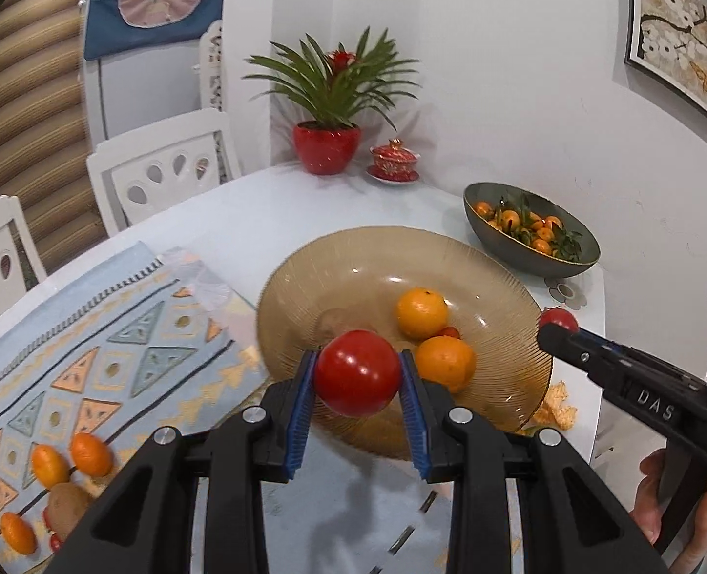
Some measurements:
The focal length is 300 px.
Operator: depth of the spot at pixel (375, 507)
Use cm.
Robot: Its depth is about 17.9 cm.
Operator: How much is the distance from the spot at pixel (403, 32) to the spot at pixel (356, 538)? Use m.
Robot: Roughly 0.834 m.
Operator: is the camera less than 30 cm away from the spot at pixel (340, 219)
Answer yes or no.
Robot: No.
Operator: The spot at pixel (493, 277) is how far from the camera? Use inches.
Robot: Depth: 12.7 in.
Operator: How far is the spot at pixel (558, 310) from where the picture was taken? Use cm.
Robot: I'd estimate 16.4 cm.
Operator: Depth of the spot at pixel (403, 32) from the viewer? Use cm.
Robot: The camera is 49.5 cm from the spot at pixel (403, 32).
